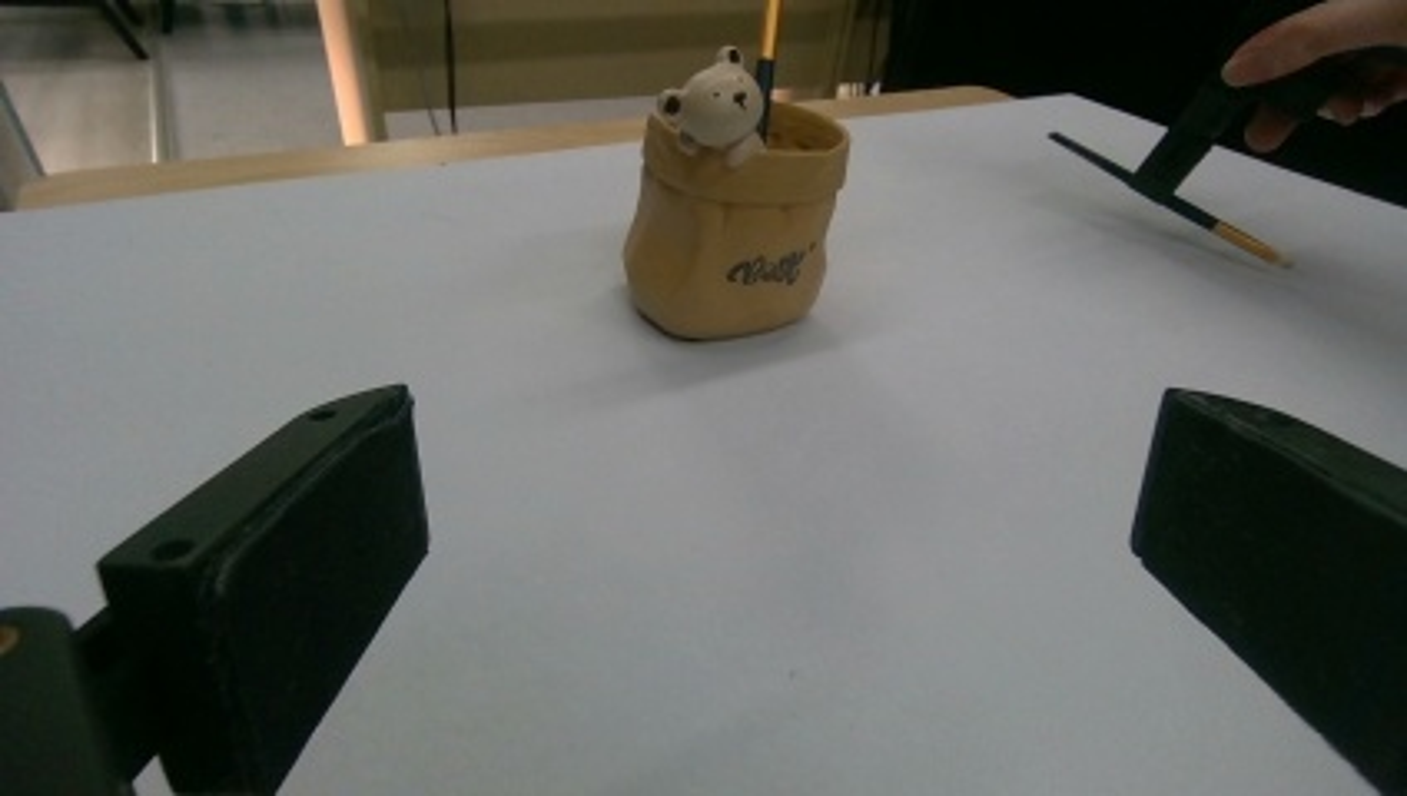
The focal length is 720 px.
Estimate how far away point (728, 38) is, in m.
1.737
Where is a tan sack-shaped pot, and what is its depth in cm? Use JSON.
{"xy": [725, 240], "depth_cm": 26.2}
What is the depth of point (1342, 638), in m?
0.068
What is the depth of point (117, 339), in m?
0.255
